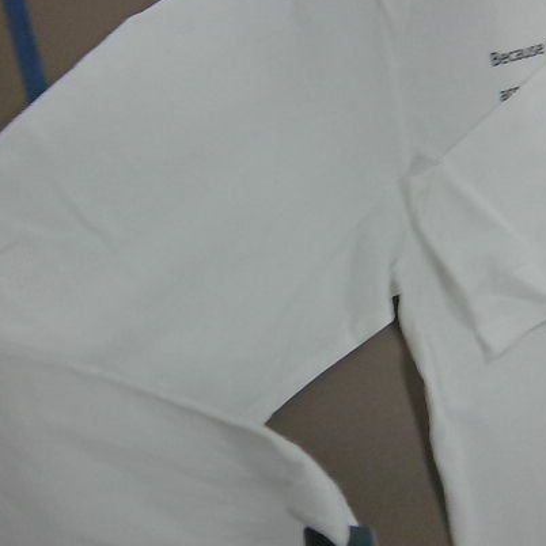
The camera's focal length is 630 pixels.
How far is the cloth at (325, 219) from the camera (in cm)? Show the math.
True size ≈ 24.7 cm
Edge pixels: (141, 14), (440, 348)
Apparent size = √((440 − 141)² + (348 − 14)²) = 448 px
Distance from the camera = focal length × true size ÷ apparent size = 630 × 24.7 ÷ 448 = 34.7 cm
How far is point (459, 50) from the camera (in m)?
0.390
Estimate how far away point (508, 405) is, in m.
0.390
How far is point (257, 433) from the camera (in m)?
0.316
